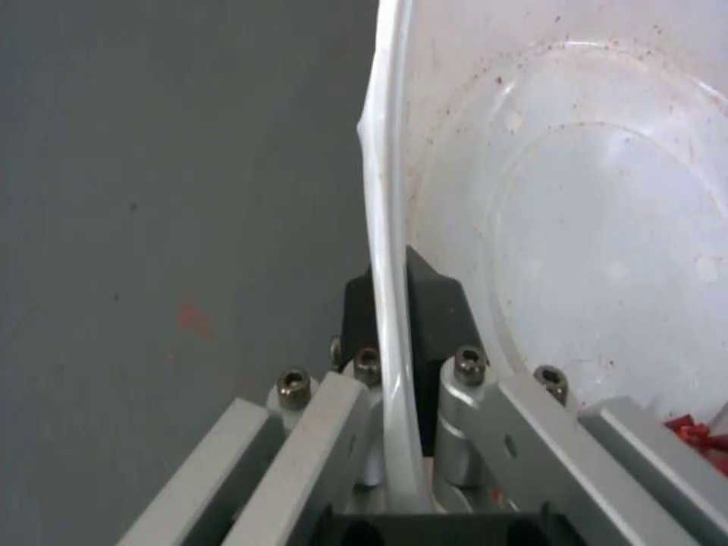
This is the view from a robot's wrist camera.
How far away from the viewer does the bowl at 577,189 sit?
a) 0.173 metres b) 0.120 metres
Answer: a) 0.173 metres
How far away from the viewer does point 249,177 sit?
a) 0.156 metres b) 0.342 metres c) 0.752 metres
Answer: a) 0.156 metres
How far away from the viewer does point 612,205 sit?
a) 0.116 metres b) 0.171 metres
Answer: b) 0.171 metres
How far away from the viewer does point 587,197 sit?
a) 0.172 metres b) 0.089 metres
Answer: a) 0.172 metres
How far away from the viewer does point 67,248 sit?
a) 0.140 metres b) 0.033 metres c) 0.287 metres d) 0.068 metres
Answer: a) 0.140 metres
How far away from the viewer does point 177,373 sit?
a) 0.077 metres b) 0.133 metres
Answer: b) 0.133 metres
